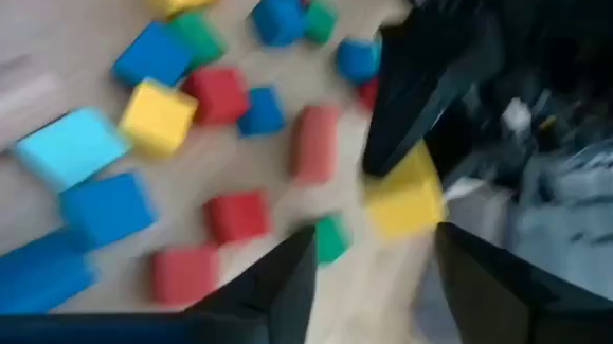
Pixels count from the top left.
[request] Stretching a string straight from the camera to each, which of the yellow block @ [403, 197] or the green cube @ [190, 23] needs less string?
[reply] the yellow block
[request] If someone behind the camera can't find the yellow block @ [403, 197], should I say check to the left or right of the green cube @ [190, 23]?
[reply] right
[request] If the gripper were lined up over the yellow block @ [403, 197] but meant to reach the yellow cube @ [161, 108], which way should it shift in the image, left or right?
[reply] left
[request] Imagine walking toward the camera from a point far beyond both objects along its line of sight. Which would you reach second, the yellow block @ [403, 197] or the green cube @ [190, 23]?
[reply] the yellow block
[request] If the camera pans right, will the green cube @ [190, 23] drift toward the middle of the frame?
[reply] no
